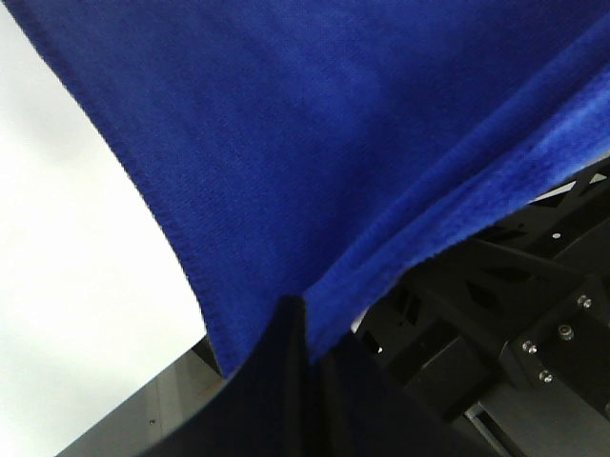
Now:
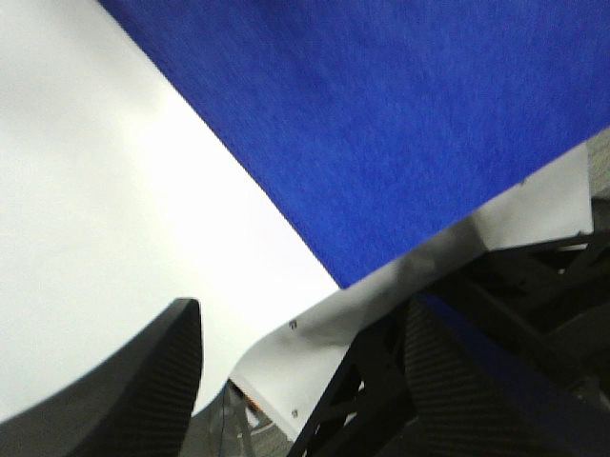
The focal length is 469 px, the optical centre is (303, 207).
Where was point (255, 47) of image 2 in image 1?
out of view
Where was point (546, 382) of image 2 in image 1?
on the gripper
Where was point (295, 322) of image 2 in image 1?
hidden
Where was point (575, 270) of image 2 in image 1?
[568, 201]
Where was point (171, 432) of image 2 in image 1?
on the gripper
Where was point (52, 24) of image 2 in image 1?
out of view
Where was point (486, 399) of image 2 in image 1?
on the gripper
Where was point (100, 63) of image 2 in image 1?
out of view
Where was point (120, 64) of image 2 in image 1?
out of view
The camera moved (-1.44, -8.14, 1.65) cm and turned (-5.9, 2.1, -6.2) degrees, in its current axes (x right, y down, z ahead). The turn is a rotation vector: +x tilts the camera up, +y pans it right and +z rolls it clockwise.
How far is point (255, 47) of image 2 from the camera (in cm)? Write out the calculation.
In image 1: out of view, so can't triangulate
Depth ~ 17.8 cm
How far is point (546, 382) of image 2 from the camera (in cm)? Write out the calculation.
In image 1: it moves with the camera, so can't triangulate
Depth ~ 8.0 cm
